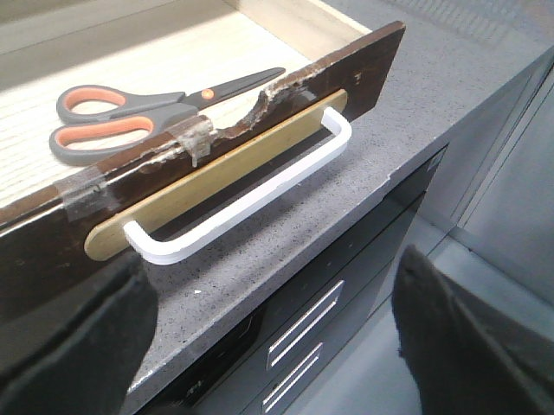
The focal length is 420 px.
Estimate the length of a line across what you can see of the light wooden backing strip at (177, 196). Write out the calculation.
Physical size ≈ 19.5 cm
Edges: (86, 252), (346, 94)
Size in pixels = √((346 − 86)² + (252 − 94)²) = 304 px
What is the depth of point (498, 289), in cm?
125.6
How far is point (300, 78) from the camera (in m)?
0.257
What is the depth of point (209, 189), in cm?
25.2
